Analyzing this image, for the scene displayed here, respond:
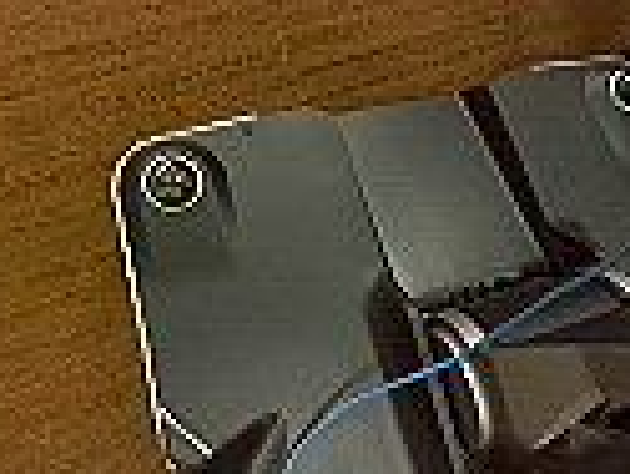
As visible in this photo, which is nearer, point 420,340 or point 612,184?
point 420,340

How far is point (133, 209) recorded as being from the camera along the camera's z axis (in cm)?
43.2

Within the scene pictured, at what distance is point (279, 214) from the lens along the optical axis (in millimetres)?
445

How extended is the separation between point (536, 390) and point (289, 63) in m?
0.601

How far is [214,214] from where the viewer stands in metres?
0.436

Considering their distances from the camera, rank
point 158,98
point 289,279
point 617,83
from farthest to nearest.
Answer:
point 158,98, point 617,83, point 289,279

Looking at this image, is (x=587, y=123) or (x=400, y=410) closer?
(x=400, y=410)

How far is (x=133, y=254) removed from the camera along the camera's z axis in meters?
0.424

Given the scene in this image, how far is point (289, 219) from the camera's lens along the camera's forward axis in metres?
0.444

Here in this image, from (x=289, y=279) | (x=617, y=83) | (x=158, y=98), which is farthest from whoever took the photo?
(x=158, y=98)

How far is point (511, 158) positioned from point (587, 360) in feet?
0.984

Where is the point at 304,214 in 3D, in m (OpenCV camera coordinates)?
(-0.009, -0.022, 0.447)

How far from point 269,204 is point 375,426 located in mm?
224

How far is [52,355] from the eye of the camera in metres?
0.496

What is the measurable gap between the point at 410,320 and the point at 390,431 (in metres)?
0.099

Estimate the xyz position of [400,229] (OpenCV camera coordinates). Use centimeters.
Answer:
(9.2, -0.8, 48.2)

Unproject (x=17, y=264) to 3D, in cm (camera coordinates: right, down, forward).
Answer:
(-32.2, 3.0, 52.6)

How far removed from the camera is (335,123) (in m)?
0.478

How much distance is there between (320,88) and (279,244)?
1.058ft

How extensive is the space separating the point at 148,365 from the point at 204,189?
0.535 feet

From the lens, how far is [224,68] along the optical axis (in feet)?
2.357

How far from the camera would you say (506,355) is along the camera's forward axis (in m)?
0.308
